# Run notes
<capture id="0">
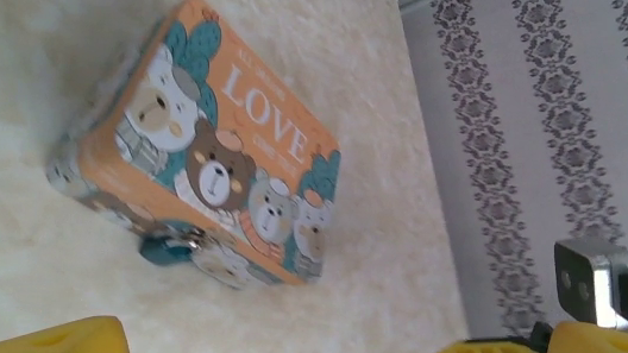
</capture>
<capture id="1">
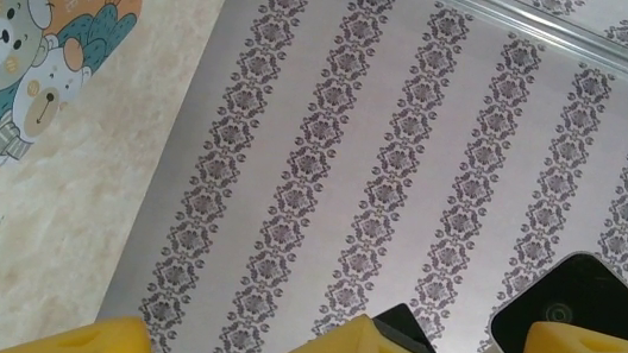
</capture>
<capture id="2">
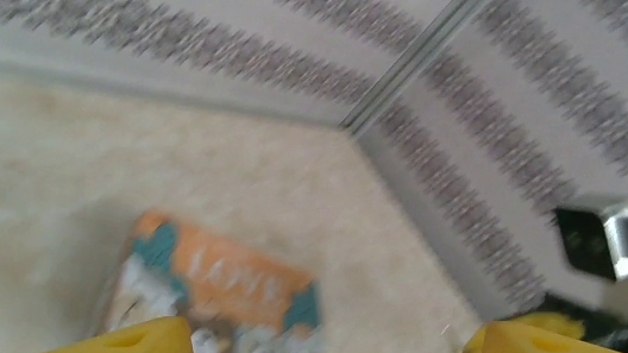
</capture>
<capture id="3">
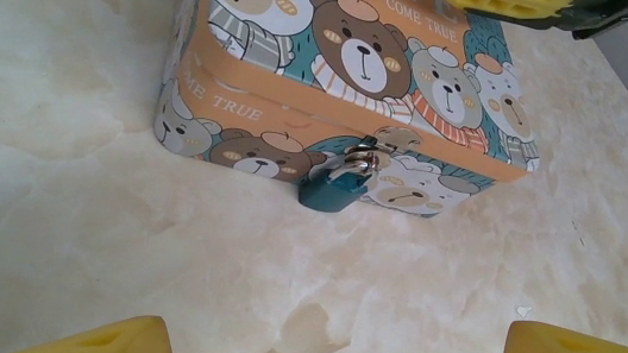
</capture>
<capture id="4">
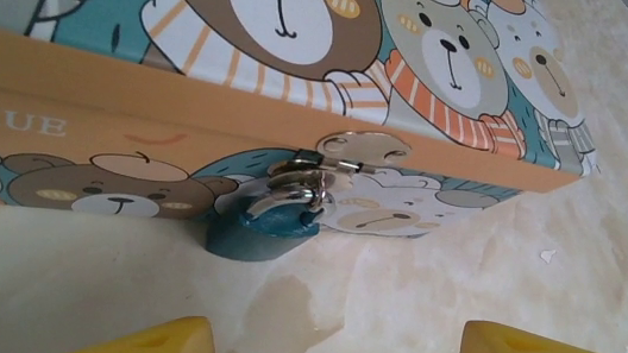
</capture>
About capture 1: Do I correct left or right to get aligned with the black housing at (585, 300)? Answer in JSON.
{"result": "right"}

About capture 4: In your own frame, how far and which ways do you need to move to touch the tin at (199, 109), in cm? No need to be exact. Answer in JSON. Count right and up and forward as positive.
{"right_cm": -2, "up_cm": 5, "forward_cm": 1}

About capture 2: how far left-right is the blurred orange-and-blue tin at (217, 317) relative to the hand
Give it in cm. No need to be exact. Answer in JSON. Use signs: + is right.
{"right_cm": -9}

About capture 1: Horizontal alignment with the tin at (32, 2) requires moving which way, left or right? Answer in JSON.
{"result": "left"}

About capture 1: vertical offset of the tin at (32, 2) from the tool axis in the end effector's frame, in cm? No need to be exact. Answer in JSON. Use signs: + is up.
{"up_cm": 5}

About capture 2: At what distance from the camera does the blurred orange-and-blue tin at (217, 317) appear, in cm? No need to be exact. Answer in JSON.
{"result_cm": 34}

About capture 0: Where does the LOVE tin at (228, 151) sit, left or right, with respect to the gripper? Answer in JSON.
{"result": "left"}

